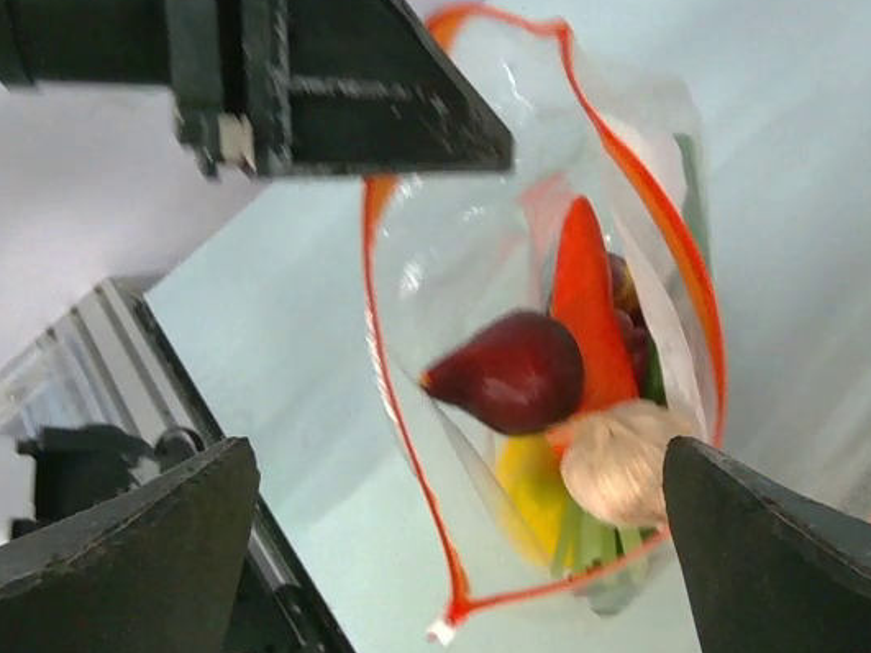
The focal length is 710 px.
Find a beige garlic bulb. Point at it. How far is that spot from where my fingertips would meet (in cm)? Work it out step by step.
Where the fingertips would meet: at (459, 453), depth ≈ 14.9 cm
Beige garlic bulb: at (617, 438), depth ≈ 24.3 cm
Ahead = object depth - fingertip depth = 24.3 - 14.9 = 9.4 cm
Right of the fingertips ≈ 5.4 cm
Down from the fingertips ≈ 0.6 cm
Total distance = √(ahead² + right² + down²) = √(9.4² + 5.4² + 0.6²) = 10.9 cm
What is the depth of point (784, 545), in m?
0.09
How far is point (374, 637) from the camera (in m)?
0.42
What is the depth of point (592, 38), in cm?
57.7
